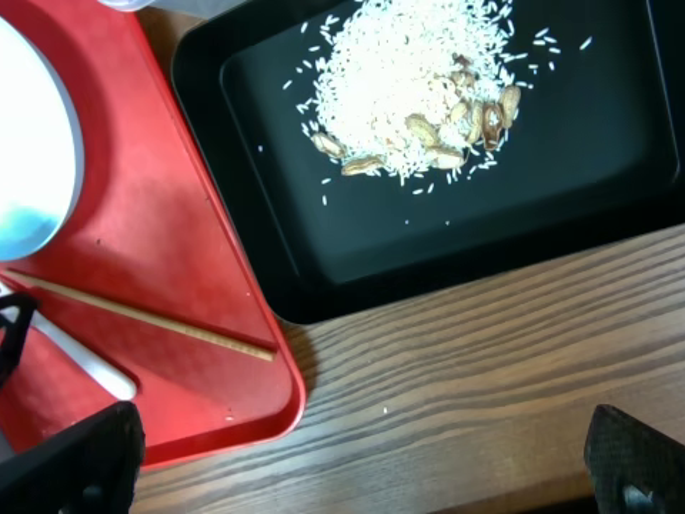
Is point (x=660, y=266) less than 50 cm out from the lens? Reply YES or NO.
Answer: YES
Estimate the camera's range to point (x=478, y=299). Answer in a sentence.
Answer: Along the camera's viewing axis, point (x=478, y=299) is 30.9 cm out.
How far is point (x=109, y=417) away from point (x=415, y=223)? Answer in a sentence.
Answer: Point (x=109, y=417) and point (x=415, y=223) are 23.9 cm apart.
